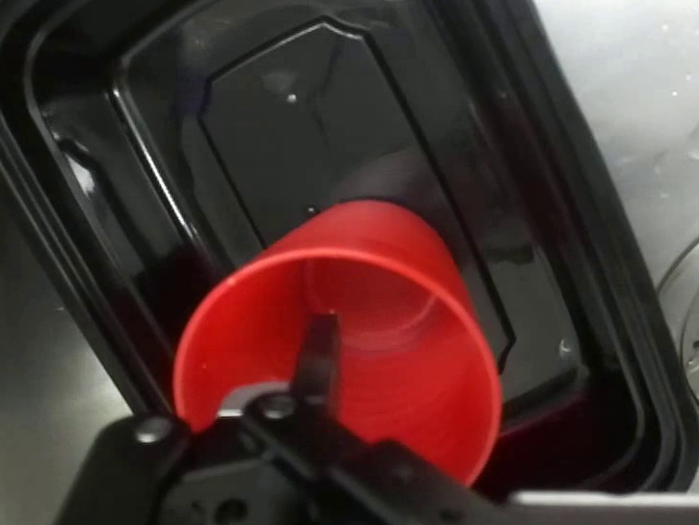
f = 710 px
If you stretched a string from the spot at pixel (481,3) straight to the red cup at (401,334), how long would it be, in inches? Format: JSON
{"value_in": 4.5}
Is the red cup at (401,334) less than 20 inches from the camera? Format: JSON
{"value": true}
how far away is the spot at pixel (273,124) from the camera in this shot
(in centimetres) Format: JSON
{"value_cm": 22.9}
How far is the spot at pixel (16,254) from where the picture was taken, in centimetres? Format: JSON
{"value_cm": 24.6}
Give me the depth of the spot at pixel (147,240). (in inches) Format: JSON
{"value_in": 9.2}
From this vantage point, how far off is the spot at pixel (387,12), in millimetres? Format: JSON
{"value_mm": 209}
